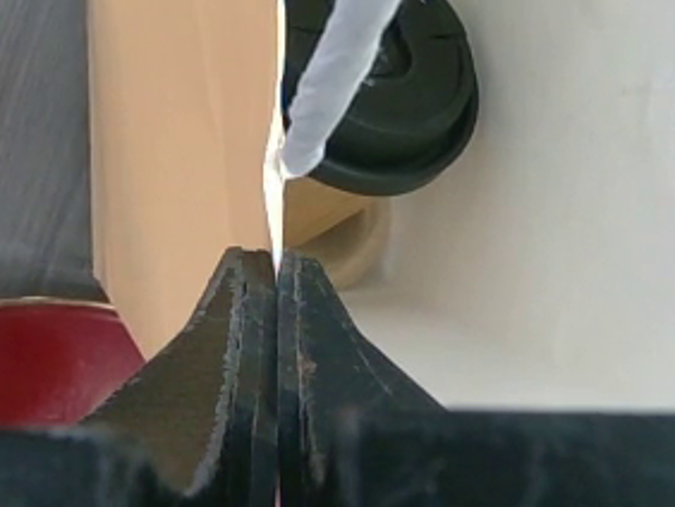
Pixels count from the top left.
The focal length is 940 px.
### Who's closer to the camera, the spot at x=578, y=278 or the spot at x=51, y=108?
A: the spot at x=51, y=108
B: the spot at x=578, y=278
B

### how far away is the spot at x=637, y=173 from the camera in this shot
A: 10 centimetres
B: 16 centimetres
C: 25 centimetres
C

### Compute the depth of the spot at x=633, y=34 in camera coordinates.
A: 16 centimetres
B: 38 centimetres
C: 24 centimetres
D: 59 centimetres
C

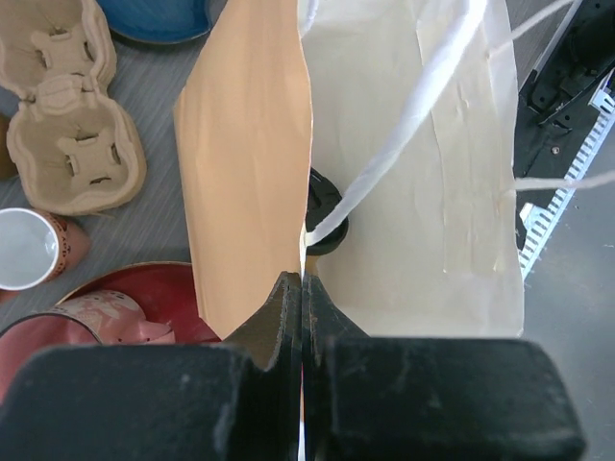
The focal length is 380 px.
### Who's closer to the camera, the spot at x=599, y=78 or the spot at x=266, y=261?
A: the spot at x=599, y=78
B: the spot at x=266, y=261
B

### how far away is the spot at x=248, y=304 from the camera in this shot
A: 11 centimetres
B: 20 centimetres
B

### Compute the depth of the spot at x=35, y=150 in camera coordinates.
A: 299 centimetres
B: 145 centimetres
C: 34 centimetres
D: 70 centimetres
C

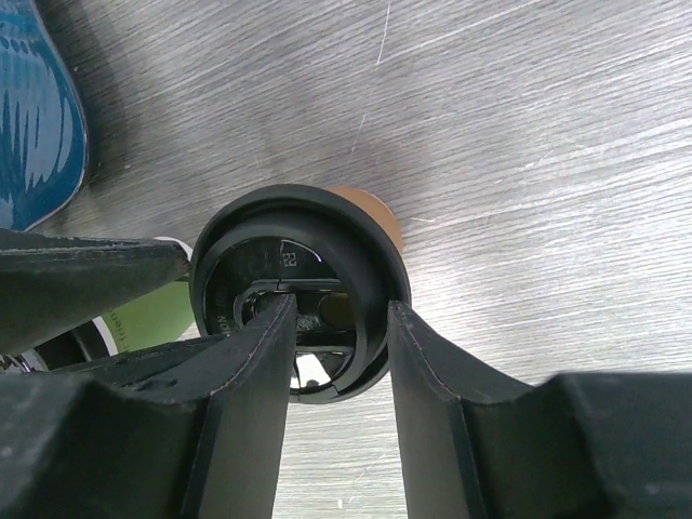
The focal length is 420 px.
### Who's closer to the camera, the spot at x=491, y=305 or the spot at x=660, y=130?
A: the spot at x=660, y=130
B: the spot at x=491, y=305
A

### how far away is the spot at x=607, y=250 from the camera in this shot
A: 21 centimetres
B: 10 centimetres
A

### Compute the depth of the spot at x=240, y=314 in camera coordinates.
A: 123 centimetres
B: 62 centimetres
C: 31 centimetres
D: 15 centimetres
D

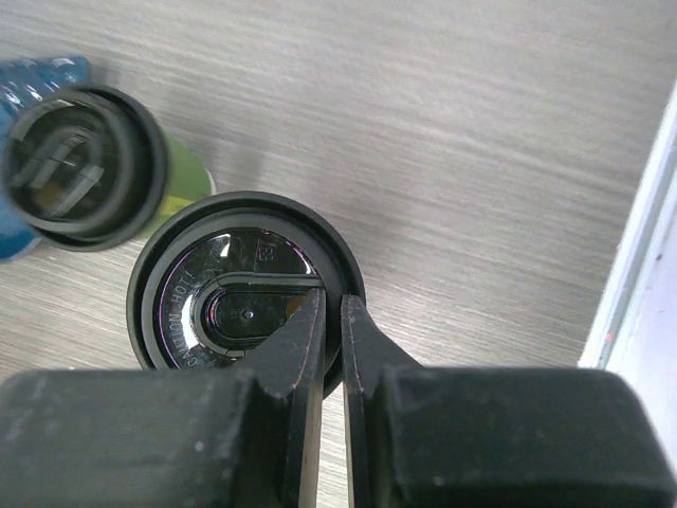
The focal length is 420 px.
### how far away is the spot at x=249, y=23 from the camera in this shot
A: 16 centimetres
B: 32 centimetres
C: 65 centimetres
B

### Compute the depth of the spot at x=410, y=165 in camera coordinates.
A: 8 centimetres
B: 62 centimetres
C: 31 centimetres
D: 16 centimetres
C

